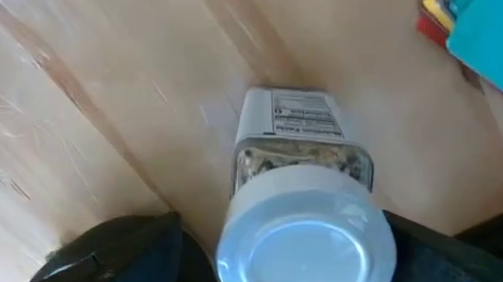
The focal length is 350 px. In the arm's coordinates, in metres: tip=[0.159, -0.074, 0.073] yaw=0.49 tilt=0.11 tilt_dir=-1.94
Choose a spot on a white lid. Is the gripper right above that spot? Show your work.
White lid: at (306, 253)
Where the gripper would land: (272, 226)
Offset right in the picture ≈ 0.007 m
Offset up in the picture ≈ 0.011 m, after correcting for the viewing angle (in raw pixels, the point is below the landing spot)
Picture right, in the arm's axes = (cos(yaw), sin(yaw)) = (cos(0.49), sin(0.49)) = (0.882, 0.471)
Picture up, in the arm's axes = (-sin(yaw), cos(yaw)) = (-0.471, 0.882)
Move = offset right * picture right + offset up * picture up = 0.007 * (0.882, 0.471) + 0.011 * (-0.471, 0.882) = (0.001, 0.013) m
New position = tip + move = (0.159, -0.074) + (0.001, 0.013) = (0.160, -0.061) m
Distance to move = sqrt(0.001^2 + 0.013^2) = 0.013 m
Lined up (within 0.02 m)? 0.013 < 0.02, so yes
